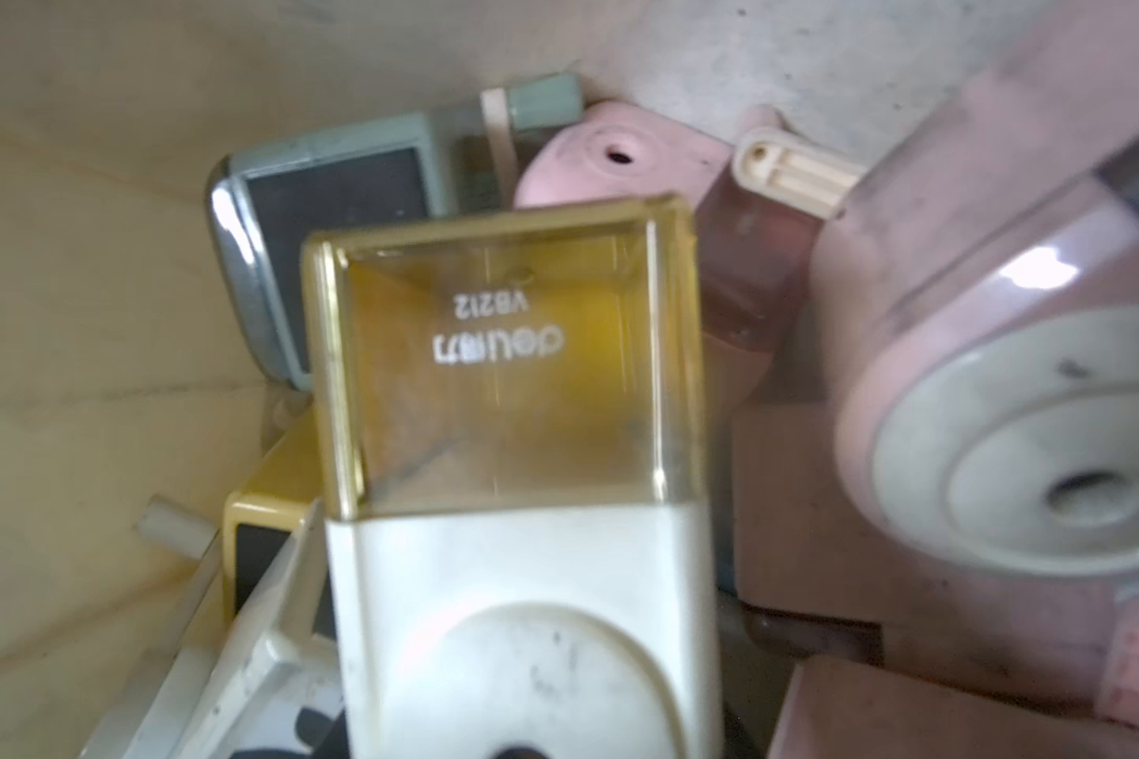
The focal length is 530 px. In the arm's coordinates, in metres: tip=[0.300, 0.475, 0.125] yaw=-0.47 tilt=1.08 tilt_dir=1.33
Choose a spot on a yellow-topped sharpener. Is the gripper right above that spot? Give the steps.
Yellow-topped sharpener: pixel (512, 495)
Going straight down, the gripper lands at: (530, 695)
Gap right in the image ≈ 0.017 m, after correcting for the viewing angle (in raw pixels, the point is left of the landing spot)
Gap up in the image ≈ 0.015 m
Image right, in the arm's axes = (cos(yaw), sin(yaw)) = (cos(-0.47), sin(-0.47)) = (0.892, -0.453)
Image up, in the arm's axes = (-sin(yaw), cos(yaw)) = (0.453, 0.892)
Move = gap right * image right + gap up * image up = 0.017 * (0.892, -0.453) + 0.015 * (0.453, 0.892) = (0.022, 0.006) m
Target = tip + move = (0.300, 0.475) + (0.022, 0.006) = (0.322, 0.481) m
Distance to move = sqrt(0.022^2 + 0.006^2) = 0.023 m
Lined up (within 0.02 m)? 0.023 >= 0.02, so no
